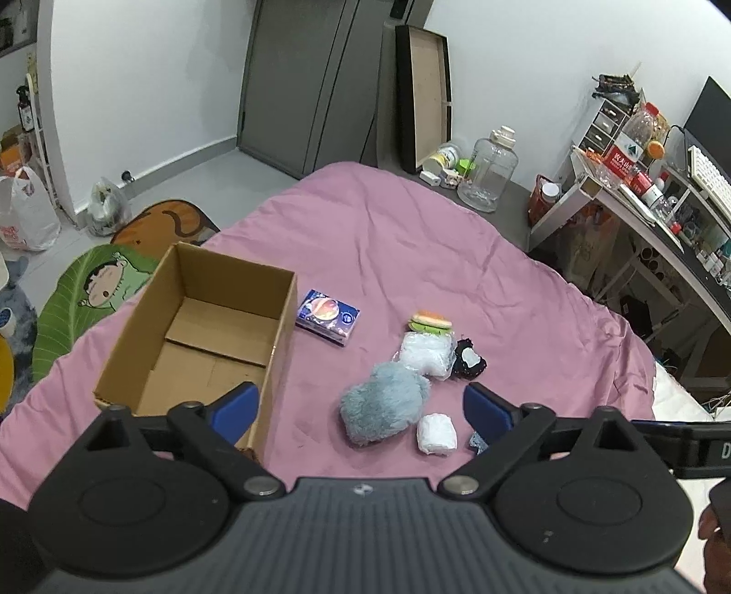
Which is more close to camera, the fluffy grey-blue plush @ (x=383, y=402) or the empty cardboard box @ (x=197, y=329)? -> fluffy grey-blue plush
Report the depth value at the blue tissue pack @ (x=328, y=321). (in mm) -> 422
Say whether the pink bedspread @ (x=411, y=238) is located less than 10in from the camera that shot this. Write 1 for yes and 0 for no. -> 0
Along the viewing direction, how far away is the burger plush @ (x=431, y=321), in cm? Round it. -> 45
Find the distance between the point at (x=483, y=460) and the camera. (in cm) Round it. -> 7
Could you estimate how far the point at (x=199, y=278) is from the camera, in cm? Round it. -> 38
